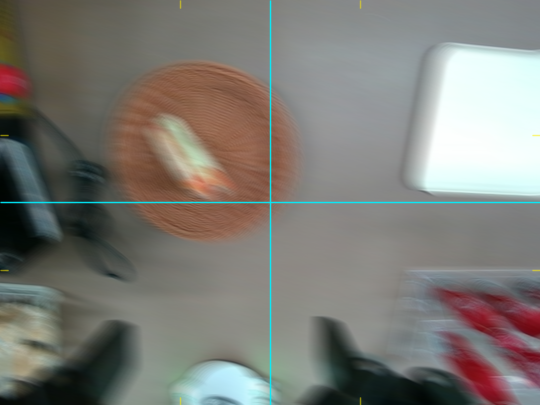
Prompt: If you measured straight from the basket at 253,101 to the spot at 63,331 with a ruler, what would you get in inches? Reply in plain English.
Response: Best guess: 23.1 in.

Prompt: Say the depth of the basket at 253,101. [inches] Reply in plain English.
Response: Depth: 21.4 in.

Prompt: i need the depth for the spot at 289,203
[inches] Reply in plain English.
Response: About 24.7 in.

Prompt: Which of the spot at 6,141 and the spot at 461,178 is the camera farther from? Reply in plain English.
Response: The spot at 461,178 sits farther back.

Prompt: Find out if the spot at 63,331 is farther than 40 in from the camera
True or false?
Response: False

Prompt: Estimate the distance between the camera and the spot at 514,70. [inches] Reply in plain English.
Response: 23.5 in or so.

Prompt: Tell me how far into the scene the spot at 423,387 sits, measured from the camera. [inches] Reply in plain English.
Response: Somewhere near 3.9 in.

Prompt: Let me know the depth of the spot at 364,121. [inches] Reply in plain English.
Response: Around 23.6 in.

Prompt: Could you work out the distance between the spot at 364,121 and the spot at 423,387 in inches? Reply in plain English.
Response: About 21.9 in, straight-line.

